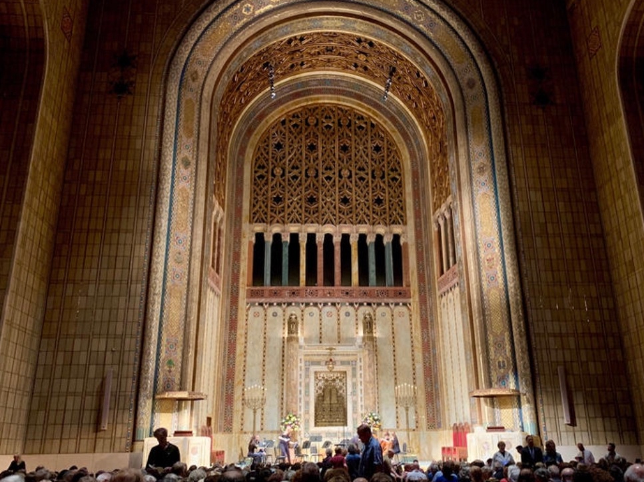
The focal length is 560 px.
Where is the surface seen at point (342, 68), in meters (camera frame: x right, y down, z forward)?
(0.62, -5.10, 16.70)

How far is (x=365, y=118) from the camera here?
17.7m

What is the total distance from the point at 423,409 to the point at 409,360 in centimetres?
134

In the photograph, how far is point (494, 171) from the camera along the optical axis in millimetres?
11619

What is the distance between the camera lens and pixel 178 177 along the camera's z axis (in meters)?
11.3

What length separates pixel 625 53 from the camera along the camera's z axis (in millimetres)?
10640

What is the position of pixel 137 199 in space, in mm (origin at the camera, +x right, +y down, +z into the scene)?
(-3485, -782, 10824)

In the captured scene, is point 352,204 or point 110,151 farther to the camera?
point 352,204

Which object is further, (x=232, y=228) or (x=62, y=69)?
(x=232, y=228)

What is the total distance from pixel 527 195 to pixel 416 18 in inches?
194

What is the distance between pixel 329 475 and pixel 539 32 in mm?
11349

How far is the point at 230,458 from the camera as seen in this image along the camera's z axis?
14.5 metres

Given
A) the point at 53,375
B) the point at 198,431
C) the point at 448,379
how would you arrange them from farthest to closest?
1. the point at 448,379
2. the point at 198,431
3. the point at 53,375

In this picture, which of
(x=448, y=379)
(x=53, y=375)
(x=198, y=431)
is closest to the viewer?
(x=53, y=375)

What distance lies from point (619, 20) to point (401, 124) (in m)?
7.53

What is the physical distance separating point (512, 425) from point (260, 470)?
6.03 meters

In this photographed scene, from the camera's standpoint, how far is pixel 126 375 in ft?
32.3

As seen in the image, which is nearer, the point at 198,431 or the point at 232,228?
the point at 198,431

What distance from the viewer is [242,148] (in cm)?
1695

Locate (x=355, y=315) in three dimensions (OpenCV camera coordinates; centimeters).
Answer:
(95, 210, 1602)

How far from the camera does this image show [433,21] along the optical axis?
12.7 meters

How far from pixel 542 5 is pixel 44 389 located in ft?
42.1

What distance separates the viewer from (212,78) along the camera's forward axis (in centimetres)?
1254
